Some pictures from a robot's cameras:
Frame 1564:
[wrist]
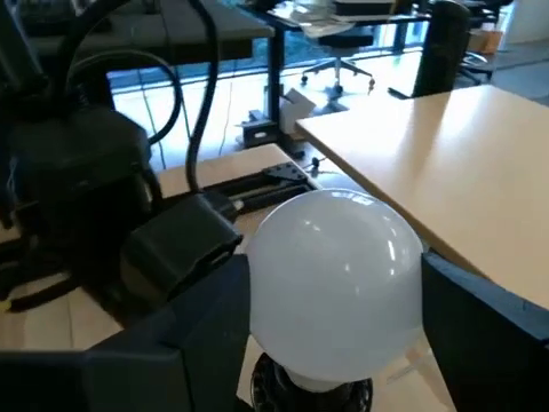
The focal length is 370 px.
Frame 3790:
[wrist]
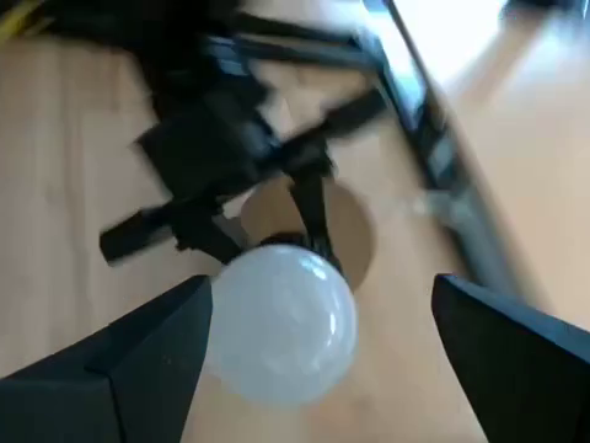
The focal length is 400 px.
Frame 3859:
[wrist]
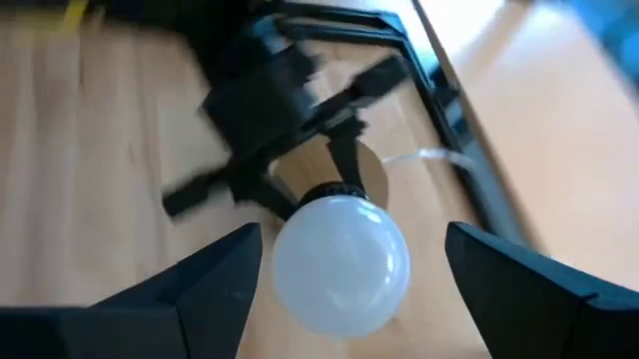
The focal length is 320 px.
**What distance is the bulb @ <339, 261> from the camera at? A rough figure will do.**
I'd estimate 6 inches.

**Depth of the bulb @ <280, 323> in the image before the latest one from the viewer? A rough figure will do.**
That's 6 inches.

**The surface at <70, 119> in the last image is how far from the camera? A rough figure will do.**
The surface at <70, 119> in the last image sits about 15 inches away.

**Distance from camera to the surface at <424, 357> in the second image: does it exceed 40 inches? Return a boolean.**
False

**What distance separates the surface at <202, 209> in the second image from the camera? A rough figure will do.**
Roughly 9 inches from the viewpoint.

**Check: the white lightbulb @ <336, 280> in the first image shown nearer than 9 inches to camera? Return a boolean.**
True

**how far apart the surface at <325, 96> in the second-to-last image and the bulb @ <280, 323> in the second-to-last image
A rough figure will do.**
Somewhere around 20 inches.

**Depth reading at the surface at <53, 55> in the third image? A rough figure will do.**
Estimated at 16 inches.

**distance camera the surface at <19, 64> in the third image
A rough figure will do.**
The camera is 15 inches from the surface at <19, 64> in the third image.

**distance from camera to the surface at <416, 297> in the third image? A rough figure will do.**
Its depth is about 17 inches.

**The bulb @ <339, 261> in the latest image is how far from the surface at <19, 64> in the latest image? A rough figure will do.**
About 19 inches.

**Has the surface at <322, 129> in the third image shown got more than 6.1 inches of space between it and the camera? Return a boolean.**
True

